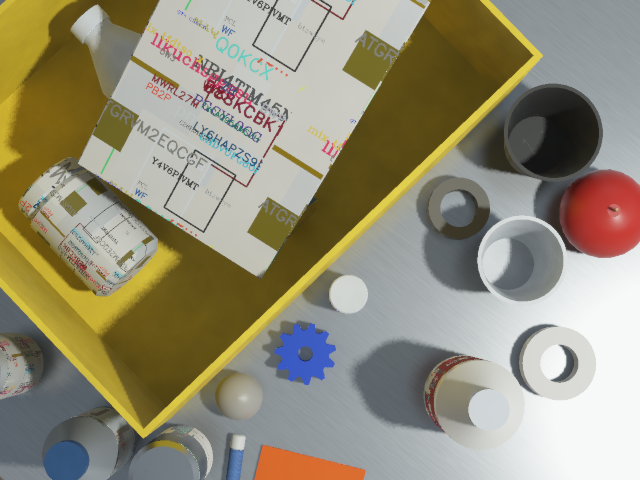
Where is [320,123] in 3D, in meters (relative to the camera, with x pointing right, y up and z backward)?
(0.000, 0.084, -0.912)

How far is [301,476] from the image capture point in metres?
1.073

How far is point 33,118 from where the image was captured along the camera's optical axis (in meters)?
1.089

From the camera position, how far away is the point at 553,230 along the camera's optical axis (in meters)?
1.009

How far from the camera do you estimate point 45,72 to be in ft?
3.581

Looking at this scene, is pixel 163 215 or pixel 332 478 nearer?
pixel 163 215

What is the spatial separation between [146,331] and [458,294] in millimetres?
268

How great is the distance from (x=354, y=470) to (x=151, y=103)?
360 millimetres

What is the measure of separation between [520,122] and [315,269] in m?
0.275

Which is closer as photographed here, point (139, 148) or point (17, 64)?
point (139, 148)

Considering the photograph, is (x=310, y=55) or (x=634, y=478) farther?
(x=634, y=478)

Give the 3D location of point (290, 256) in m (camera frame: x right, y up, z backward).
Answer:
(-0.025, -0.014, -1.083)

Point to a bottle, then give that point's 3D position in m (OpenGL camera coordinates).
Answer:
[89,446], at (-0.169, -0.151, -0.930)

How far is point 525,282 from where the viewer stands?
1082 millimetres

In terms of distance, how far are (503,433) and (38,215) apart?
0.406 m

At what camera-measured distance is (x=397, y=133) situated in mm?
1090

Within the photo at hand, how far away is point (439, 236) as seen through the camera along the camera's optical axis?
42.82 inches

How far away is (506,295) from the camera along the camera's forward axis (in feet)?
3.388
